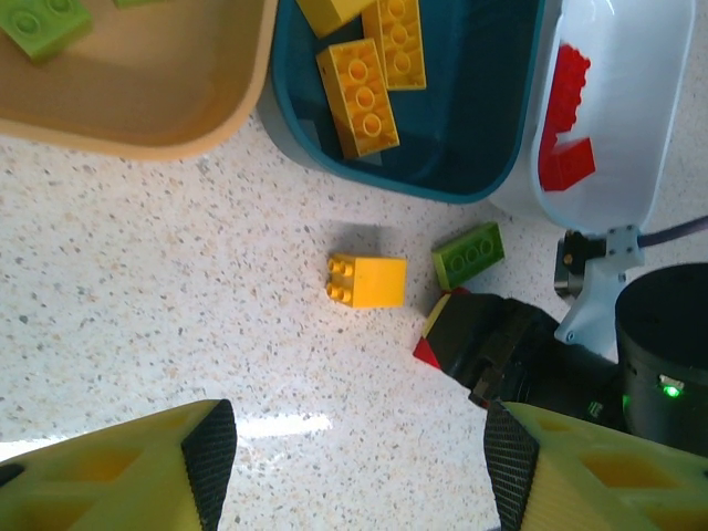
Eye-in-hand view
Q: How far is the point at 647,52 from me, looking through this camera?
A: I'd say 38 cm.
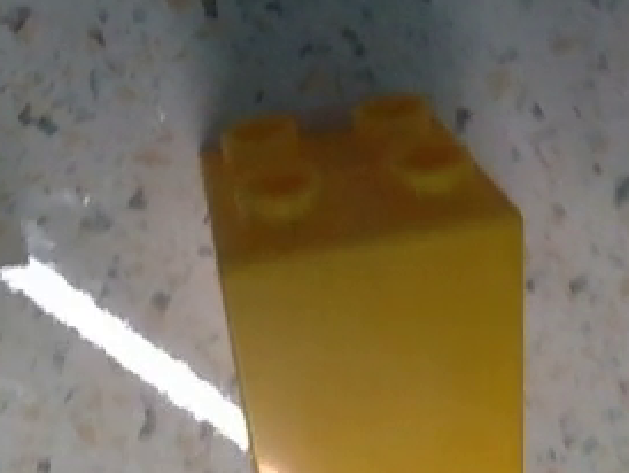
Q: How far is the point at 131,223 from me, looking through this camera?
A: I'd say 12 cm.
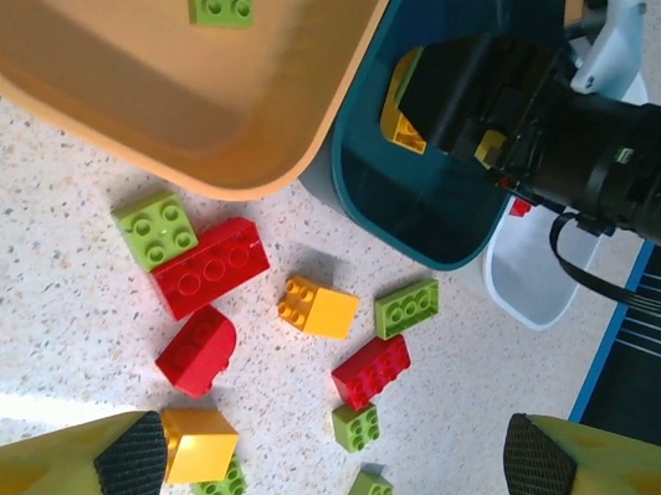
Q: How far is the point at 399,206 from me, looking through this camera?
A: I'd say 37 cm.
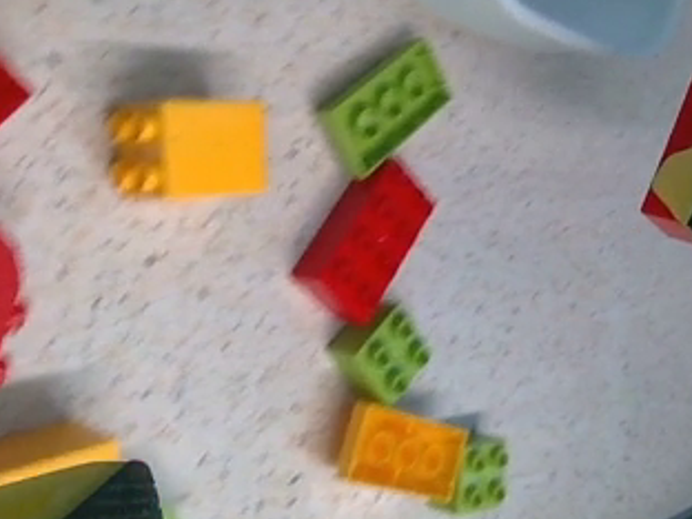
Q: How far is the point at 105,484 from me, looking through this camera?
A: I'd say 9 cm.
